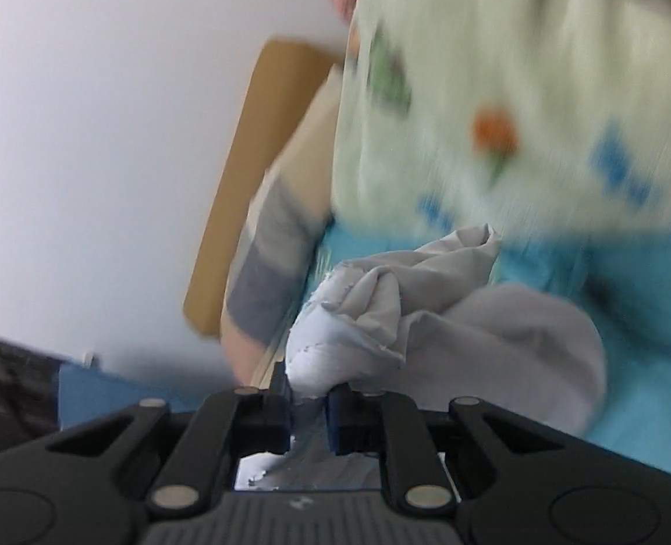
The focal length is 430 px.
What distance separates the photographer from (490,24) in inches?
9.82

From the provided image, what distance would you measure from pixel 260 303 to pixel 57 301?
2.726ft

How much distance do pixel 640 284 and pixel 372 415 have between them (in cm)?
27.7

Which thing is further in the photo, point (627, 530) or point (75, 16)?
point (75, 16)

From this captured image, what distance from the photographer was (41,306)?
3.901ft

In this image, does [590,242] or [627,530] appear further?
[590,242]

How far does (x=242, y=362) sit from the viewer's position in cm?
88.5

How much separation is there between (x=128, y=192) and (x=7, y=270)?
1.718ft

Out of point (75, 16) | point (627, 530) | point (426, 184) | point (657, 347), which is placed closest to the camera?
point (627, 530)

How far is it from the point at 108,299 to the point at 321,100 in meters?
0.914

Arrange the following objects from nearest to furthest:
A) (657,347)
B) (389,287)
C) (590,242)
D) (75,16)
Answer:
1. (389,287)
2. (657,347)
3. (590,242)
4. (75,16)

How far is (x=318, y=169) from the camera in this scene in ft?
2.526

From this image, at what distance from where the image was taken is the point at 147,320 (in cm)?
130.3

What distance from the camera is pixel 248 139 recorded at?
1062 millimetres

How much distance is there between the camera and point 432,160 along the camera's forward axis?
0.385 meters

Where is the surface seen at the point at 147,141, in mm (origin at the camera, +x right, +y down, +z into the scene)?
(-516, -367, 1075)

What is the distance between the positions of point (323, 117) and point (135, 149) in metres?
0.605

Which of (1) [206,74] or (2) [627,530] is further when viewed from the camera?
(1) [206,74]

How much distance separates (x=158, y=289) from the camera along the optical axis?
4.155 feet

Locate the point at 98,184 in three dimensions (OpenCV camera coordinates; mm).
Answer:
(-678, -254, 1086)

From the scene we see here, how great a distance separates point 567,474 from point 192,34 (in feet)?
3.983

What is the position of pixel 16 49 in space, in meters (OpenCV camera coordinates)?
(-0.879, -0.632, 0.839)

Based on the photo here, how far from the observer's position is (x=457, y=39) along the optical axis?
0.278 m
